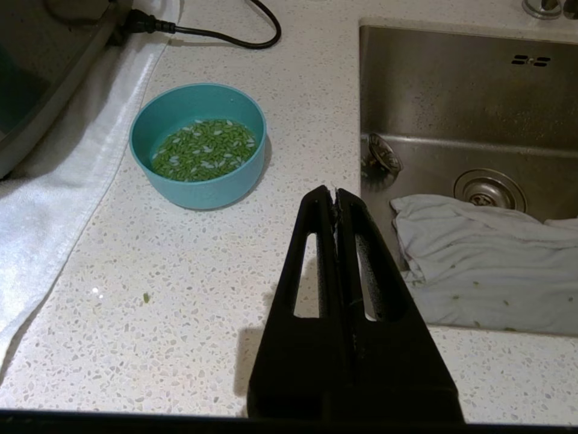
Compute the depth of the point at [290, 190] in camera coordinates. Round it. 36 centimeters
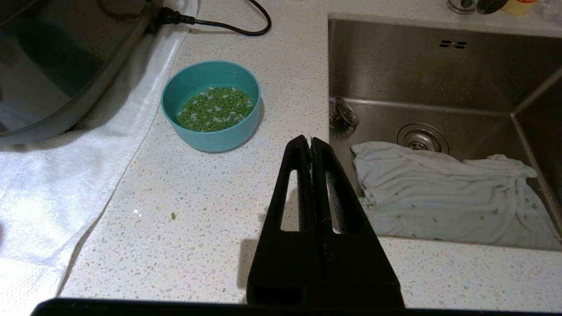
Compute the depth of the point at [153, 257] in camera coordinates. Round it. 29 centimeters
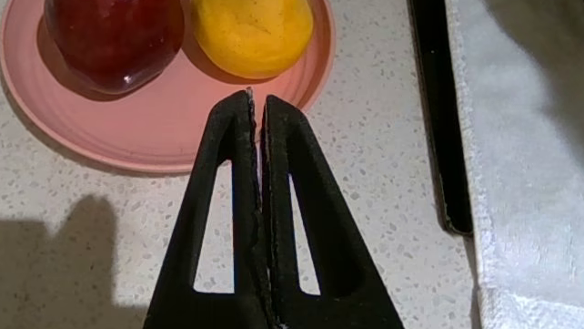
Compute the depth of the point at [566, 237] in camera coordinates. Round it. 34 centimeters
